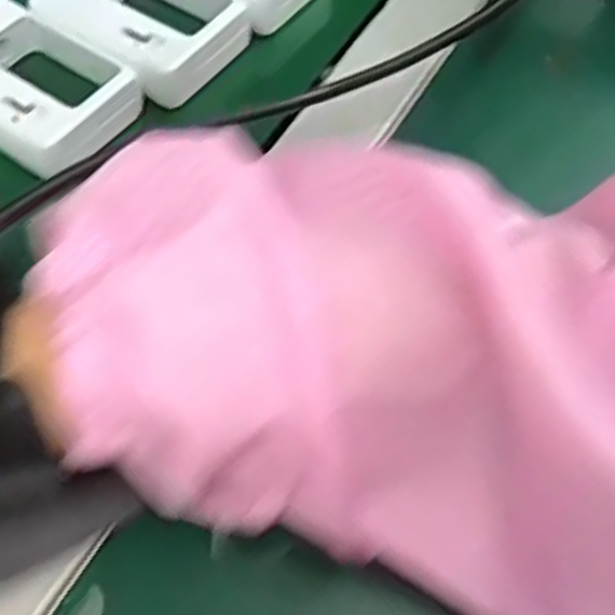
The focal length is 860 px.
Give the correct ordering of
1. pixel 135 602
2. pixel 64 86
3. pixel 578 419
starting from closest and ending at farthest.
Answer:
pixel 578 419 < pixel 135 602 < pixel 64 86

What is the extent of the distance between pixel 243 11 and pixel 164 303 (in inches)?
9.12

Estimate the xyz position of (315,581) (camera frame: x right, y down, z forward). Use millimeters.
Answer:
(2, 92, 295)

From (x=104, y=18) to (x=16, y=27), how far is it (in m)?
0.05

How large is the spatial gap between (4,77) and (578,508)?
0.30 metres

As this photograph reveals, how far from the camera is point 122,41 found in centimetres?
39.6

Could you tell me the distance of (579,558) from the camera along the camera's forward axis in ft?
0.82

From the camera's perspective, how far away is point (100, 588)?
0.29 m

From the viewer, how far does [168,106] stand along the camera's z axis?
0.41 metres

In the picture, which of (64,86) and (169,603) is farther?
(64,86)

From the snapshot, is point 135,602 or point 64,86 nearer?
point 135,602

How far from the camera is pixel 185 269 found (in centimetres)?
23.3

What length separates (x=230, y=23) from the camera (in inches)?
16.25

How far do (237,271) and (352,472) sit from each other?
0.07 metres

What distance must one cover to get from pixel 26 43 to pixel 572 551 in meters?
0.34

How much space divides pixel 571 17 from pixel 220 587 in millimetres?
331

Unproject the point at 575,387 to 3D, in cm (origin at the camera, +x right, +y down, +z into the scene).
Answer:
(6.7, 2.0, 22.9)

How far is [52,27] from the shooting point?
401 millimetres

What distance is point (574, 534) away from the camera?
24.8 cm

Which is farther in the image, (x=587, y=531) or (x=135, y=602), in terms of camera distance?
(x=135, y=602)

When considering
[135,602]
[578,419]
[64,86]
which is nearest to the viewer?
[578,419]

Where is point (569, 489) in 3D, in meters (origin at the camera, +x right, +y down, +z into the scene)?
(0.069, 0.048, 0.242)

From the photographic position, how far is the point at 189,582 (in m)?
0.29
